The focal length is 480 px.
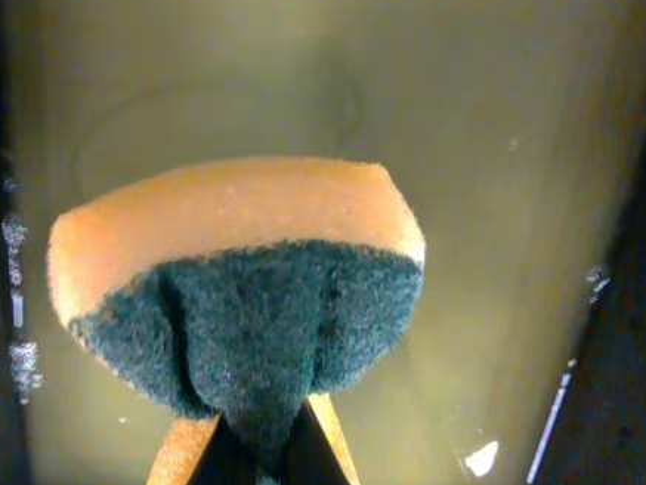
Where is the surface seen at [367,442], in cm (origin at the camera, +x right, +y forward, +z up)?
(1.5, 16.6, -6.9)

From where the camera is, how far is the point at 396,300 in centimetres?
8.0

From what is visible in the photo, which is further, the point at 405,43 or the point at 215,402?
the point at 405,43

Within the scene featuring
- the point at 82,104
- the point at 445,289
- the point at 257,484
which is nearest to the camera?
the point at 257,484

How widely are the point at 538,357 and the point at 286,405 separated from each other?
0.364ft

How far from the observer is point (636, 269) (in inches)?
5.49

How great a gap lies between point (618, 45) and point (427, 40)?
4.9 cm

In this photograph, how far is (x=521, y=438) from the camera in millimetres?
167

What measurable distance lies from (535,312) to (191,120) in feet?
0.385

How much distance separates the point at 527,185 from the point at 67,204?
0.132m

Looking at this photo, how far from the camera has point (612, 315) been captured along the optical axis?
0.478 feet

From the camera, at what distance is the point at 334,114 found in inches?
5.18

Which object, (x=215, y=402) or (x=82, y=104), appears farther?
(x=82, y=104)

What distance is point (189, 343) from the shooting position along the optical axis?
73 millimetres

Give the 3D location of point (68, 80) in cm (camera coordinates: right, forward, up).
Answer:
(-6.9, 12.3, 4.4)

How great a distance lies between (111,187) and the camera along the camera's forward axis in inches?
5.25

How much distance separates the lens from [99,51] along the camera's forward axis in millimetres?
122

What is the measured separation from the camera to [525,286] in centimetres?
15.0

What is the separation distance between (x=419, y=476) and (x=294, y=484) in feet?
0.422

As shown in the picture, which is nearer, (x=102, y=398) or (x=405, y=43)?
(x=405, y=43)

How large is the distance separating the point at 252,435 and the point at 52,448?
131 millimetres

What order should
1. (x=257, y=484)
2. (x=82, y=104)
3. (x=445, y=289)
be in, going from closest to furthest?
(x=257, y=484)
(x=82, y=104)
(x=445, y=289)

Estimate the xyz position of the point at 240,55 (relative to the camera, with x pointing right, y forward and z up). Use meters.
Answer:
(-0.022, 0.125, 0.049)
